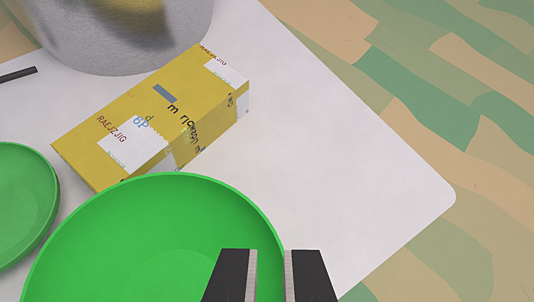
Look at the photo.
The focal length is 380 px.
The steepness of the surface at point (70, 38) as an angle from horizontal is 83 degrees.
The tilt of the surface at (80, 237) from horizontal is 68 degrees.
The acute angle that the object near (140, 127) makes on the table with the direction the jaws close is 50 degrees.
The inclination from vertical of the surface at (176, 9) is 7 degrees.
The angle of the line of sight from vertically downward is 31 degrees.
